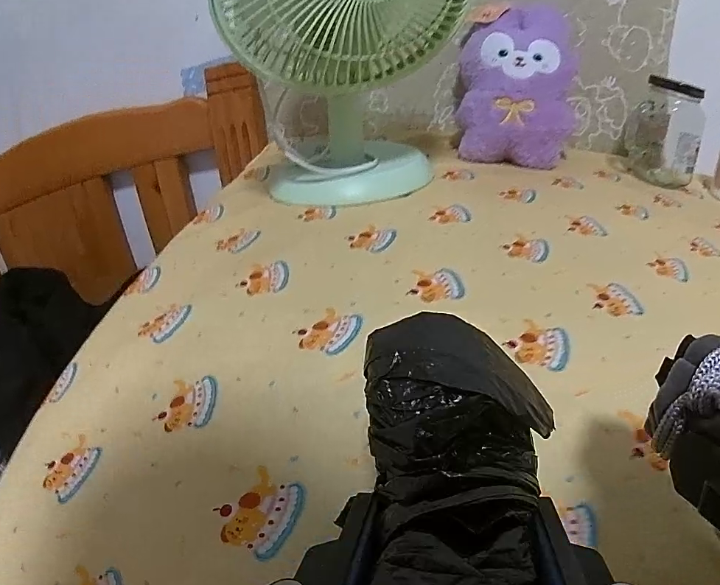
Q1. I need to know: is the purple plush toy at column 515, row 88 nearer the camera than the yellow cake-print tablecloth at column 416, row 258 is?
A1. nope

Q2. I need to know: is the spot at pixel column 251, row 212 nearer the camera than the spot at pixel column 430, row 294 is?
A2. nope

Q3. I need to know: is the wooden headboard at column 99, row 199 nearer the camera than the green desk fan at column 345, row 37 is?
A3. nope

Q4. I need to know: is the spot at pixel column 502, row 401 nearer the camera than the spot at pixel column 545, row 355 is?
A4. yep

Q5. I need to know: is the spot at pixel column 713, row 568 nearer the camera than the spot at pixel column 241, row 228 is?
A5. yep

